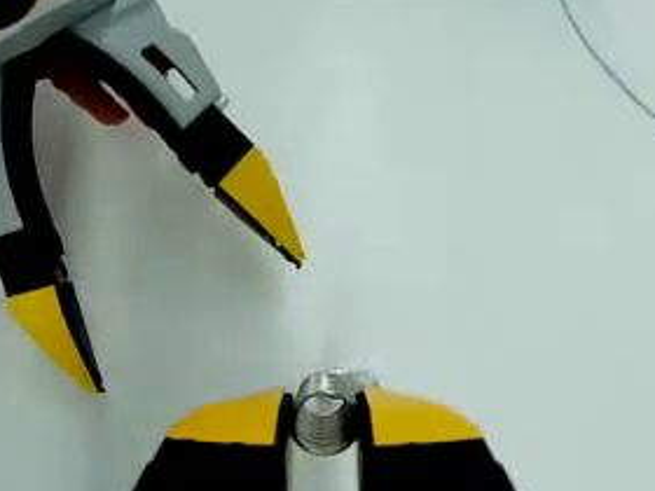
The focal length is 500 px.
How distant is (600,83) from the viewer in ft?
0.995

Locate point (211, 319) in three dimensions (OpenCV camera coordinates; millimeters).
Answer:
(-53, 35, 222)

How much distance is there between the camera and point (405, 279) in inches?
9.50

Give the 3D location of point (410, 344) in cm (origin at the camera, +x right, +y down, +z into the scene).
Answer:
(3.9, 4.8, 23.2)

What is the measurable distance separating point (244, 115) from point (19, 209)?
5.38 inches

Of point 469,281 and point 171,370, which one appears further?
point 469,281

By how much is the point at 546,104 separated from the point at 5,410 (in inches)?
13.96

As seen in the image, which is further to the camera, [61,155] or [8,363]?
[61,155]

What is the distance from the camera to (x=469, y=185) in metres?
0.261

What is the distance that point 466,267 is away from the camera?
247 mm

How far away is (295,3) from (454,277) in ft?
0.631

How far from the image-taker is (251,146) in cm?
17.4

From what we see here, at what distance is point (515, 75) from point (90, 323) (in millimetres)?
288

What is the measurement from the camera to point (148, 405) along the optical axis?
206mm

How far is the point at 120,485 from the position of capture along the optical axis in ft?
0.632

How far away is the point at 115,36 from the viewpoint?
6.02 inches

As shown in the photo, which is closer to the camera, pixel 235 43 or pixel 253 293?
pixel 253 293

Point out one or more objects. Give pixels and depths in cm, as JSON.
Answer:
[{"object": "spring", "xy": [321, 410], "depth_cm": 11.9}]
